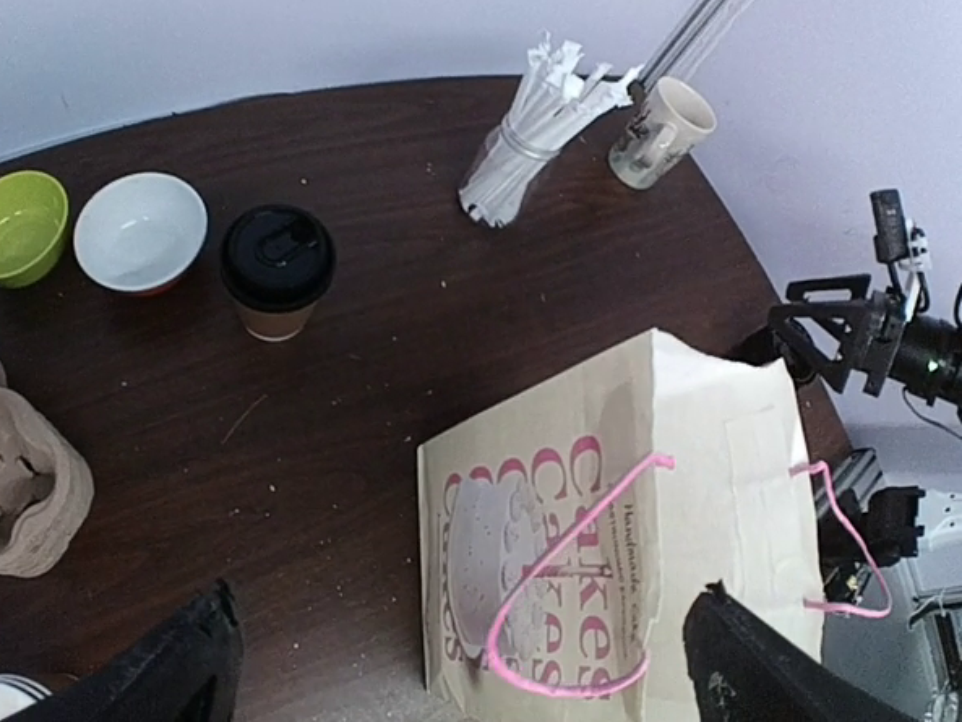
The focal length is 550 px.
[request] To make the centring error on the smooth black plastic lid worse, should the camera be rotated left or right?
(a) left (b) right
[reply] b
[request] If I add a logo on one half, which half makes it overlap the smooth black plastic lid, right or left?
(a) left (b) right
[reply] a
